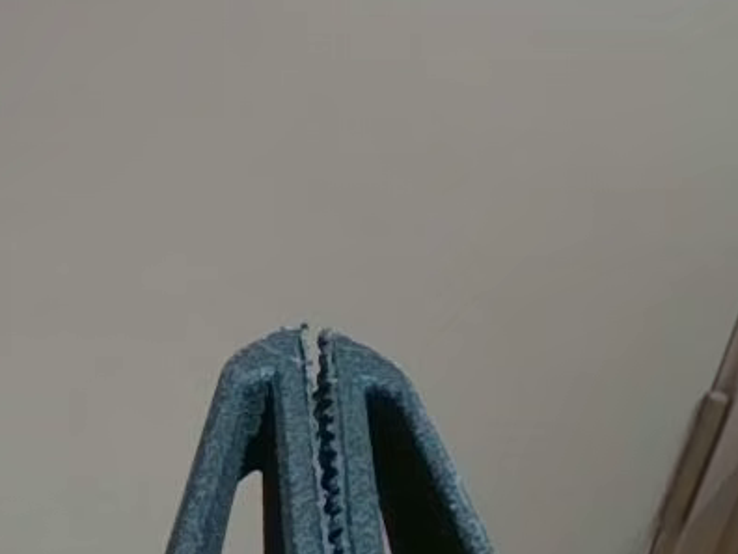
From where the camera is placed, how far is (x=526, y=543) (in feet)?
3.016

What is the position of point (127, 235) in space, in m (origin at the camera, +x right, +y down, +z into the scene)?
(-0.140, -0.023, 0.684)

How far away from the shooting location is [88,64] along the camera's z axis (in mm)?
629

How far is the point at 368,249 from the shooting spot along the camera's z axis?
0.743 m

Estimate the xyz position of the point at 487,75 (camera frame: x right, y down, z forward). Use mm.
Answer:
(62, -111, 713)

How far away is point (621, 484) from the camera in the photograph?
0.920 metres

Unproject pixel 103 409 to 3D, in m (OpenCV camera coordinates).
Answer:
(-0.168, 0.082, 0.736)

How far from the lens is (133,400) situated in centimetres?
74.0

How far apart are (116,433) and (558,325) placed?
30.0cm

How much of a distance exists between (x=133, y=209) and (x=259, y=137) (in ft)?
0.267

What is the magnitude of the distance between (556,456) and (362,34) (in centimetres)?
36.1

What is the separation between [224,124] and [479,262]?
19.6 cm

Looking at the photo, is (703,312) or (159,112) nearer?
(159,112)

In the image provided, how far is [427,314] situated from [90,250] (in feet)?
0.731

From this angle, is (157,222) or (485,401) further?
(485,401)

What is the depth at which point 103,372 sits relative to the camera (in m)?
0.724

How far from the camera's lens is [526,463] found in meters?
0.879

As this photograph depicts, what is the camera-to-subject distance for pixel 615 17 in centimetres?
72.2

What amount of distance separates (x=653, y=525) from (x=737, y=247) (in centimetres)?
24.3

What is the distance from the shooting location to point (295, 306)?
73.9 centimetres
